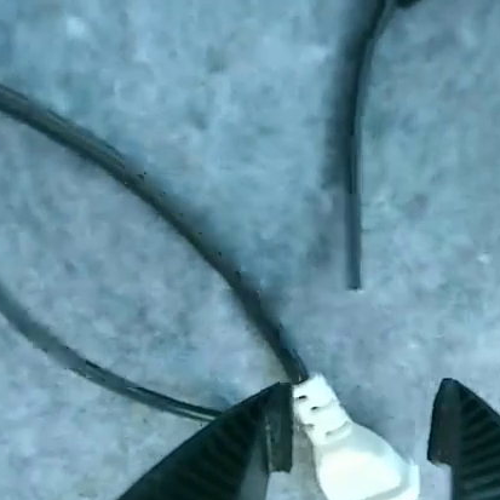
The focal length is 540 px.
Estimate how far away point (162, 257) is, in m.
0.119
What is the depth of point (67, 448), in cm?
13.1
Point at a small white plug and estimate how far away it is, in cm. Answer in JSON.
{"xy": [368, 483], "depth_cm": 13.4}
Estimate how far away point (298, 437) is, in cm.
13.9
